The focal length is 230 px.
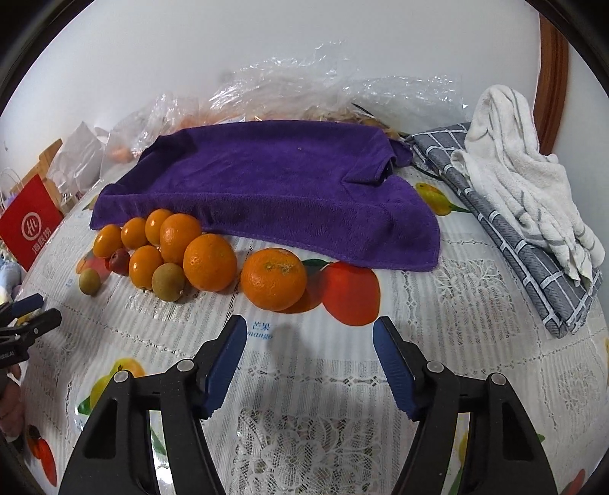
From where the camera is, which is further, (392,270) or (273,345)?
(392,270)

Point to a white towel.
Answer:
[525,183]

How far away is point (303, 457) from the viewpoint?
89 mm

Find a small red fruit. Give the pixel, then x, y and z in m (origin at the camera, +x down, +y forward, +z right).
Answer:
(120,262), at (0.002, 0.160, -0.168)

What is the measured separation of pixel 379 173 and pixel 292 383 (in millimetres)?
202

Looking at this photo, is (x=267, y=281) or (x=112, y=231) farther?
(x=112, y=231)

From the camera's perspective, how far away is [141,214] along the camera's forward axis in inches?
7.60

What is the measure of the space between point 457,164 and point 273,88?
312mm

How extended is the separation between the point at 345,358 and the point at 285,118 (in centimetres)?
34.0

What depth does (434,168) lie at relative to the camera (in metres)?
0.265

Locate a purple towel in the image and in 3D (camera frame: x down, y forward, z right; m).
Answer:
[274, 183], at (-0.081, 0.240, -0.037)

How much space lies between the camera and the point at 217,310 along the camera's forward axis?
5.89 inches

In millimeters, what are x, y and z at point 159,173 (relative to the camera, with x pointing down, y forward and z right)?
(-126, 277, -220)

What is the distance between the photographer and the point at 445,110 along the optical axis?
0.850 feet

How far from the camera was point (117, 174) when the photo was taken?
1.051 feet

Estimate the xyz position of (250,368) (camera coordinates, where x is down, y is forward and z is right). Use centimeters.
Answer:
(6.4, 12.4, -3.4)

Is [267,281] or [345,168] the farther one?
[345,168]

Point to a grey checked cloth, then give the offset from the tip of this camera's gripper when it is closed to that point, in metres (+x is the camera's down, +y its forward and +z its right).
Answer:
[506,244], offset (-0.051, 0.036, 0.189)

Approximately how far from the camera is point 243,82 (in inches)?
12.57

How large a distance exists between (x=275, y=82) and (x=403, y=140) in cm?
23.7

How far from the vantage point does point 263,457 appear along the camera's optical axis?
8.8cm

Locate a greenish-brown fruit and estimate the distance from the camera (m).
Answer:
(168, 281), 0.142 m
